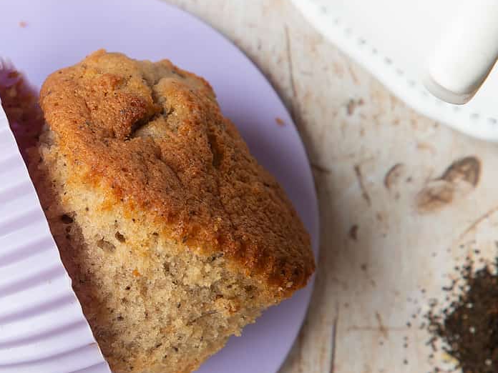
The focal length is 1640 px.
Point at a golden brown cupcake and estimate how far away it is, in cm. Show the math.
Position in the image: (159, 214)
Edge pixels: (90, 55), (222, 346)
Apparent size = √((222 - 90)² + (346 - 55)²) = 320 px
Actual size ≈ 6.4 cm
Depth = focal length × actual size / apparent size = 1640 × 6.4 / 320 = 32.8 cm
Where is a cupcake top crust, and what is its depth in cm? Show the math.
Position in the image: (174, 166)
Edge pixels: (53, 73), (310, 274)
Apparent size = √((310 - 53)² + (274 - 73)²) = 326 px
Actual size ≈ 6.6 cm
Depth = focal length × actual size / apparent size = 1640 × 6.6 / 326 = 33.2 cm
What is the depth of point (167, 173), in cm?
32.4
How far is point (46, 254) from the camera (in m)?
0.319
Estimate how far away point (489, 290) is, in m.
0.367
